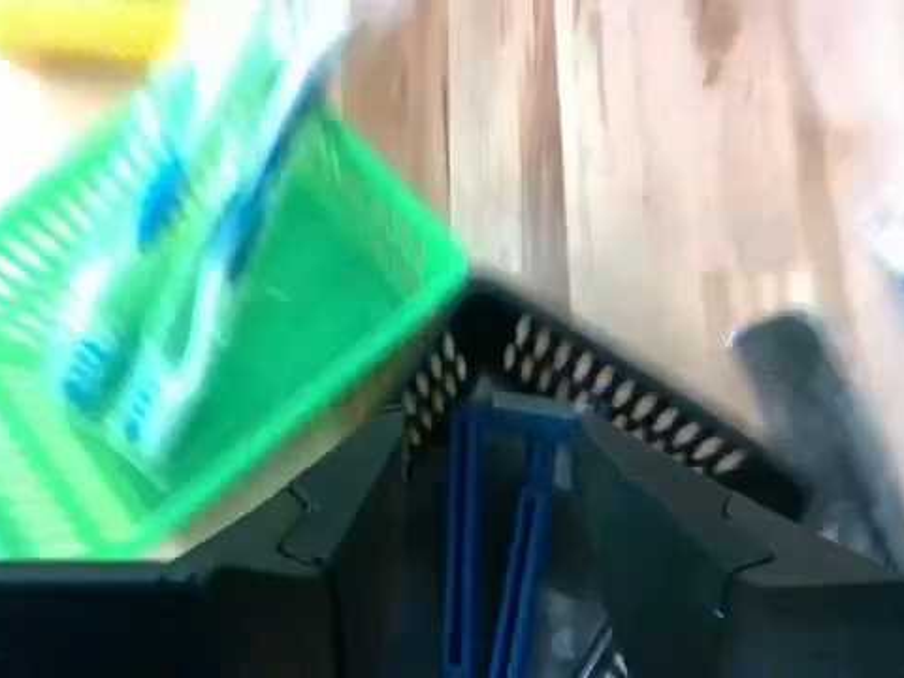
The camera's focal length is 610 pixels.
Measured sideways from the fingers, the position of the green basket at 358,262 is 40 mm to the left.
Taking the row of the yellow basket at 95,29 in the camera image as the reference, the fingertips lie below it.
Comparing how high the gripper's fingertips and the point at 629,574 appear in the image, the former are higher.
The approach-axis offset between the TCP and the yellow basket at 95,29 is 154 mm.
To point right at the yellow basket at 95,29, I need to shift 137 mm to the left and 89 mm up.
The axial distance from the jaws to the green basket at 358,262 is 136 mm.
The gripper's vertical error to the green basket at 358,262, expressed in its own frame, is 5 mm up.
